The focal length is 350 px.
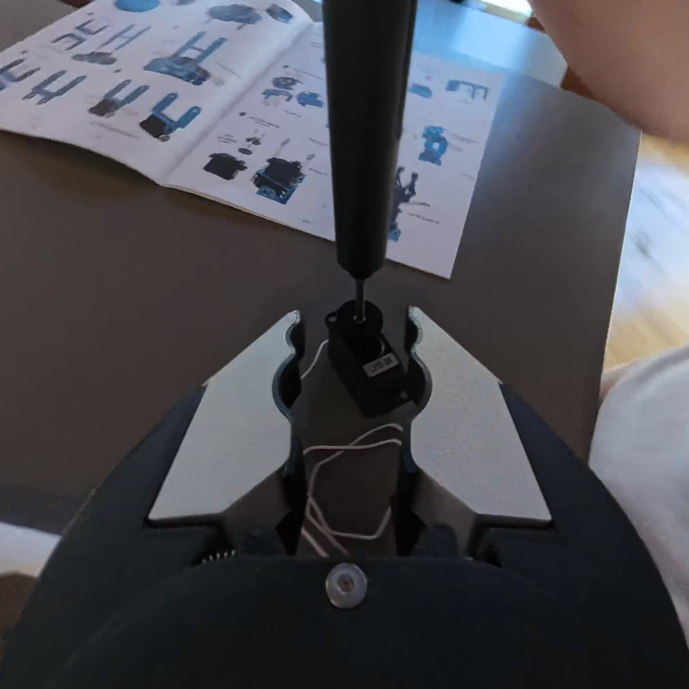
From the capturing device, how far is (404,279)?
223 mm

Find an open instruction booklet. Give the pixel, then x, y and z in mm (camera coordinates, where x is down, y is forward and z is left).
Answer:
(212,78), at (-222, 295, 109)

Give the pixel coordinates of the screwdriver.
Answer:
(362, 110)

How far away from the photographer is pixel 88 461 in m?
0.162

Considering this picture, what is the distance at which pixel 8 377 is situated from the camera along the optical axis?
178mm

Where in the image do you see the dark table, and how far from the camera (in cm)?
[78, 298], 20.1 cm

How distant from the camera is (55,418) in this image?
6.70 inches

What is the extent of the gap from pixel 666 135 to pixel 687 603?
8.95 inches

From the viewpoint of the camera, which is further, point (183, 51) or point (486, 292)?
point (183, 51)

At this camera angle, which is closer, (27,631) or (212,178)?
(27,631)

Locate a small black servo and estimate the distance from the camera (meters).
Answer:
[364, 371], 0.147 meters

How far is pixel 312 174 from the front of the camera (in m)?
0.262

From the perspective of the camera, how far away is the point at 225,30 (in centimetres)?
32.7

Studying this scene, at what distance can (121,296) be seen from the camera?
204 mm

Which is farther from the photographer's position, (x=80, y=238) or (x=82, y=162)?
(x=82, y=162)

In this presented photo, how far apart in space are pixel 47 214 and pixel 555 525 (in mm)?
302

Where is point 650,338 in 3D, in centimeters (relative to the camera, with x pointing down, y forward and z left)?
(-2.7, 148.7, -137.0)

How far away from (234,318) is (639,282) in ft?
6.912

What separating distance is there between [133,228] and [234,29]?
0.803 feet

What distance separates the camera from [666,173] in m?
2.061

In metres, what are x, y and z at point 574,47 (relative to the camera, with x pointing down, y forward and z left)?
(-0.166, 0.188, -0.129)
